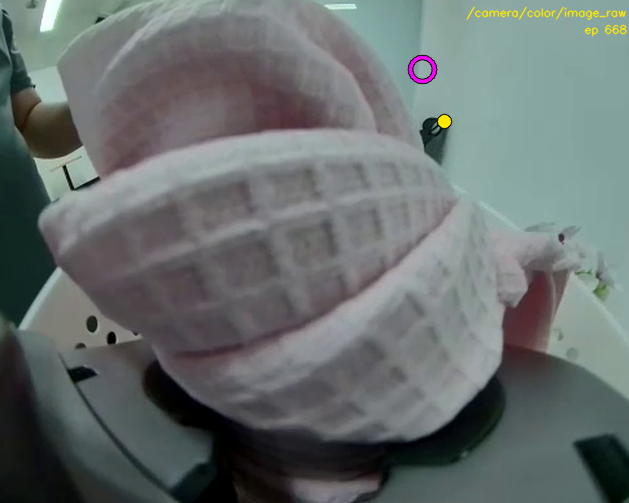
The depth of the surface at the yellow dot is forty-three inches.
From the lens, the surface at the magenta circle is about forty-four inches away.
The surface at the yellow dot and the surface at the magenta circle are twenty-four inches apart.
